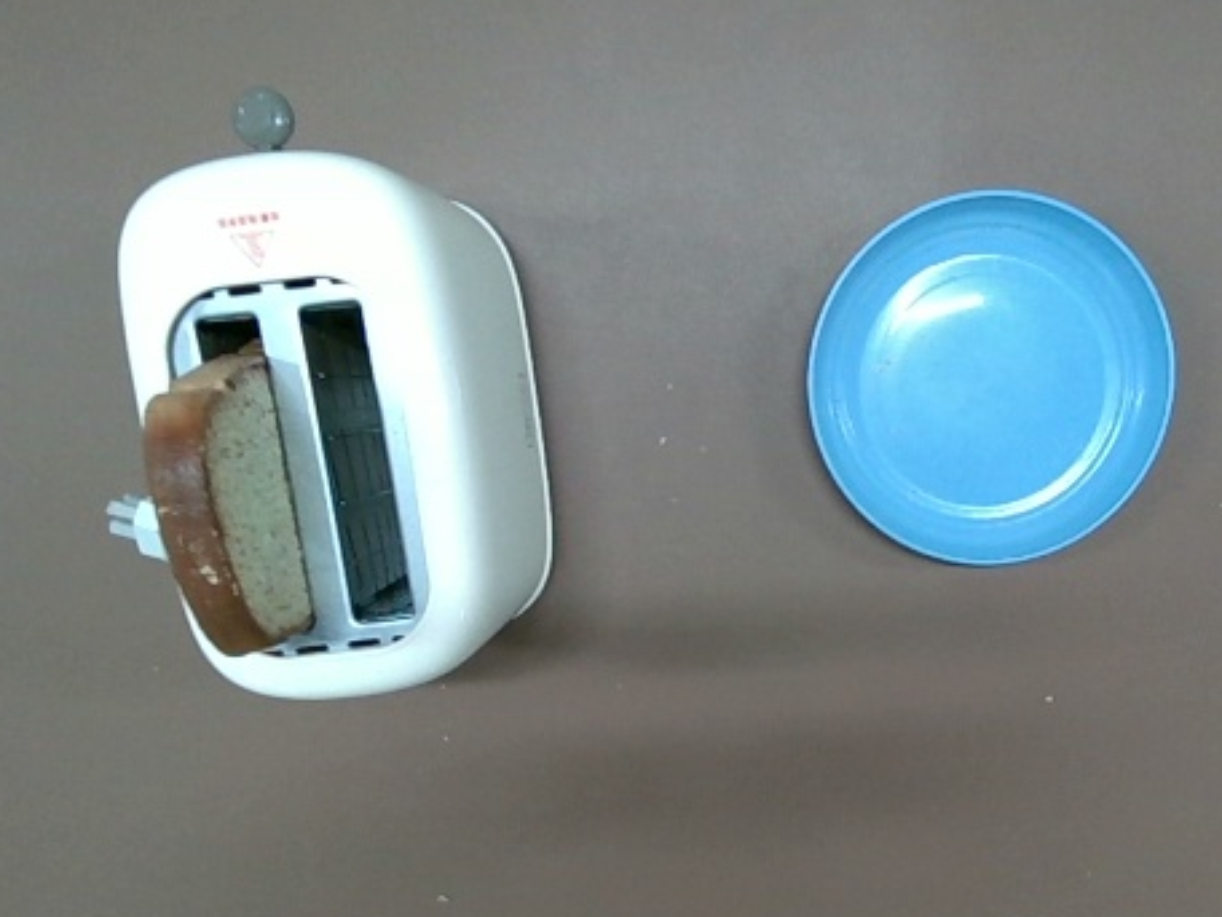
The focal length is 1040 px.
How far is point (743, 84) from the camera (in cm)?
54.9
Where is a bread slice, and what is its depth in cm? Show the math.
Position in the image: (213, 438)
Opposite edges: (198, 371), (250, 651)
Apparent span = sqrt((250 - 198)**2 + (651 - 371)**2) = 285 px
Actual span ~ 10.2 cm
Depth = focal length * actual span / apparent span = 1040 * 10.2 / 285 = 37.2 cm
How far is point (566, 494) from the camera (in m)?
0.583
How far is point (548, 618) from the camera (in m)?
0.594
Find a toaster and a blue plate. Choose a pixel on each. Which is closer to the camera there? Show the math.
Toaster: pixel (373, 290), depth ~ 40.7 cm
Blue plate: pixel (992, 349), depth ~ 56.9 cm
Comparison: 40.7 < 56.9
Answer: toaster
